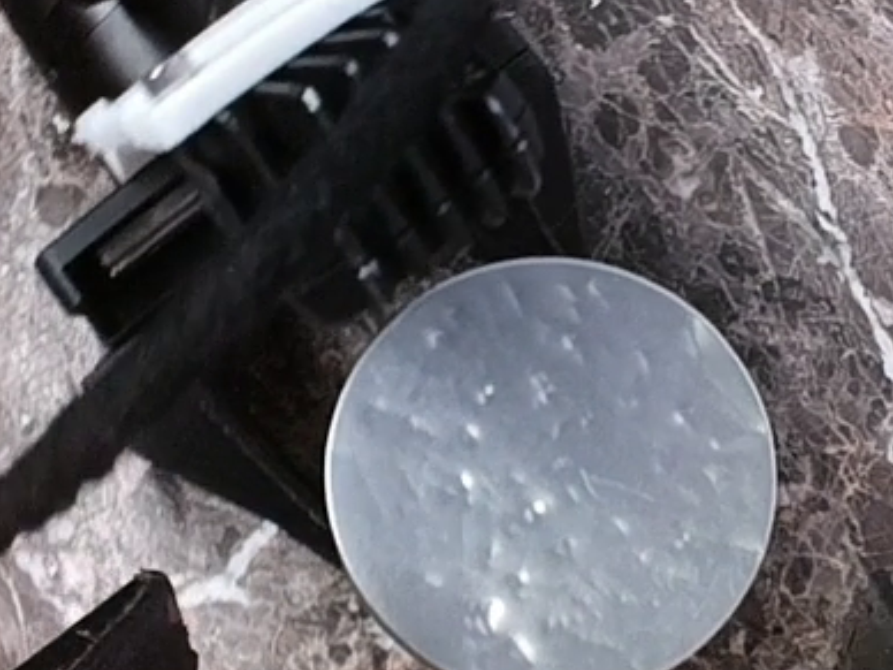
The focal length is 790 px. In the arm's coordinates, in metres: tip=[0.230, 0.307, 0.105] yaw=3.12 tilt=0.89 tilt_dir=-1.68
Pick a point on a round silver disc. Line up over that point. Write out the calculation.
Round silver disc: pixel (548, 475)
Where the gripper would land: (498, 616)
Offset right in the image ≈ 0.008 m
Offset up in the image ≈ 0.024 m
Image right, in the arm's axes = (cos(yaw), sin(yaw)) = (cos(3.12), sin(3.12)) = (-1.000, 0.022)
Image up, in the arm's axes = (-sin(yaw), cos(yaw)) = (-0.022, -1.000)
Move = offset right × image right + offset up × image up = 0.008 × (-1.000, 0.022) + 0.024 × (-0.022, -1.000) = (-0.009, -0.024) m
Target = tip + move = (0.230, 0.307) + (-0.009, -0.024) = (0.221, 0.283) m
Length of the move = √((-0.009)² + (-0.024)²) = 0.026 m
Lined up before moving (within 0.02 m)? 0.026 ≥ 0.02, so no
